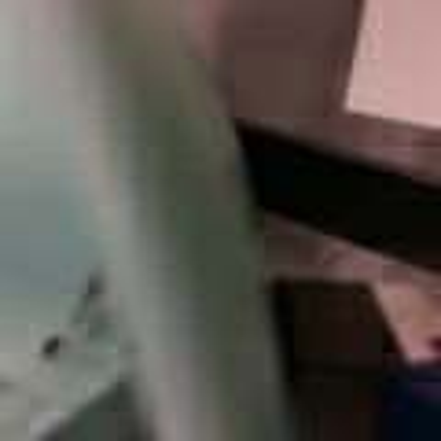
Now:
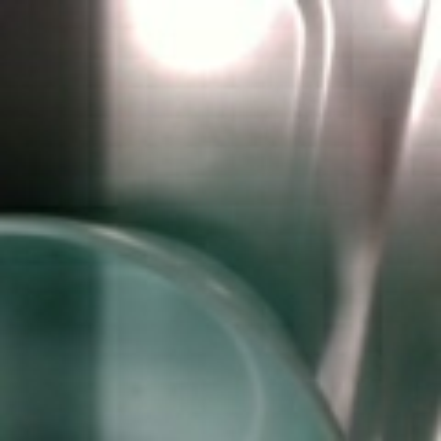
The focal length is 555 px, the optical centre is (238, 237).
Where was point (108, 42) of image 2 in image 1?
out of view
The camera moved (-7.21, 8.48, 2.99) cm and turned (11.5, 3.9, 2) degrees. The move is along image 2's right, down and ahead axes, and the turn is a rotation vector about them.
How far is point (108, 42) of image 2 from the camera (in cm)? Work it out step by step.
In image 1: out of view, so can't triangulate
Depth by eye ≈ 14.2 cm
